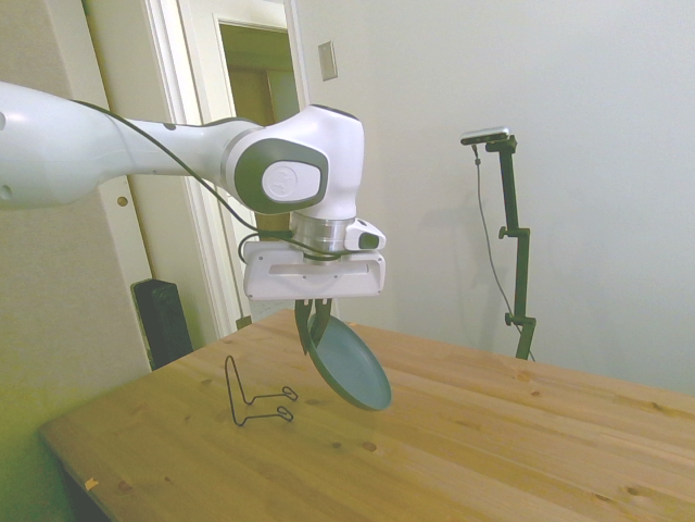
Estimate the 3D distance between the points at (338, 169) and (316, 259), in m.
0.123
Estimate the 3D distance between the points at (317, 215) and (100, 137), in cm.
24.1
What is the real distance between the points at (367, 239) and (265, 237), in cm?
13.4
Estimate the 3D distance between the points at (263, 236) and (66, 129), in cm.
24.1
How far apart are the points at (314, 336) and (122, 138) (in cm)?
35.3
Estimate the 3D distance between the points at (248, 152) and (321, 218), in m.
0.123
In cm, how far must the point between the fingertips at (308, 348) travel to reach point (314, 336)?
3.0
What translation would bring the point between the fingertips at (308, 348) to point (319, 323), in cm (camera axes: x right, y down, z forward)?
1.8, -4.1, -2.5
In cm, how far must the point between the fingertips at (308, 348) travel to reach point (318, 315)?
6.3
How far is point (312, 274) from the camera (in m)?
0.583
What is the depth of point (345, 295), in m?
0.613
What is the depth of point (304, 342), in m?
0.630
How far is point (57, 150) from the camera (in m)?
0.360
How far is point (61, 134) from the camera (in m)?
0.363
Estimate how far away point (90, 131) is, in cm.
40.0
